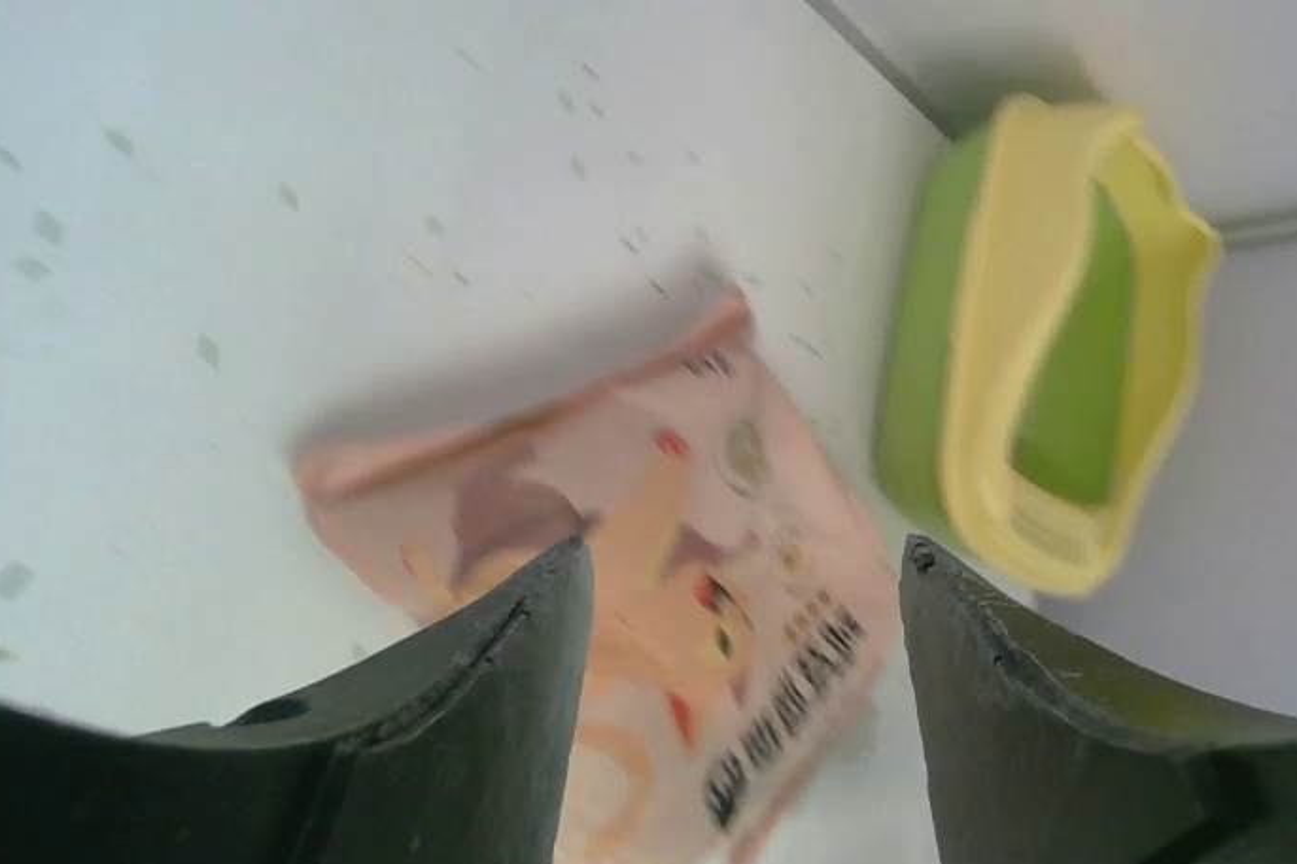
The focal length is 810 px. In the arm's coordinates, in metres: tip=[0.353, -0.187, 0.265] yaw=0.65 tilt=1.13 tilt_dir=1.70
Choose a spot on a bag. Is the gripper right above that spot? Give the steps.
Bag: pixel (670, 464)
Spot straight below the gripper: (289, 516)
Gap right in the image: about 0.160 m
Gap up in the image: about 0.022 m
Image right, in the arm's axes = (cos(yaw), sin(yaw)) = (cos(0.65), sin(0.65)) = (0.796, 0.605)
Image up, in the arm's axes = (-sin(yaw), cos(yaw)) = (-0.605, 0.796)
Move = gap right * image right + gap up * image up = 0.160 * (0.796, 0.605) + 0.022 * (-0.605, 0.796) = (0.114, 0.114) m
Target = tip + move = (0.353, -0.187) + (0.114, 0.114) = (0.467, -0.073) m
Distance to move = sqrt(0.114^2 + 0.114^2) = 0.161 m
Lined up (within 0.02 m)? 0.161 >= 0.02, so no
